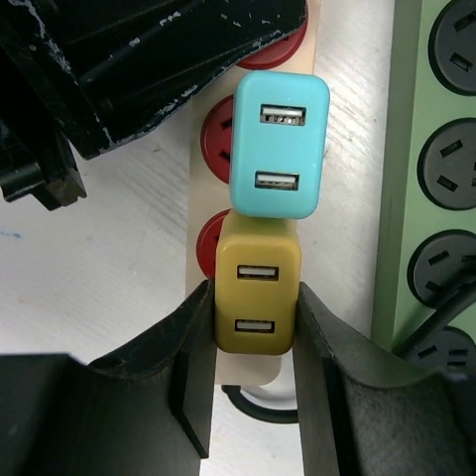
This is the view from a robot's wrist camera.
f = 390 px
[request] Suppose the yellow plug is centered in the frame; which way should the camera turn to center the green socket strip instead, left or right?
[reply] right
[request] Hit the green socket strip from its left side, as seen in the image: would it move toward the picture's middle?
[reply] no
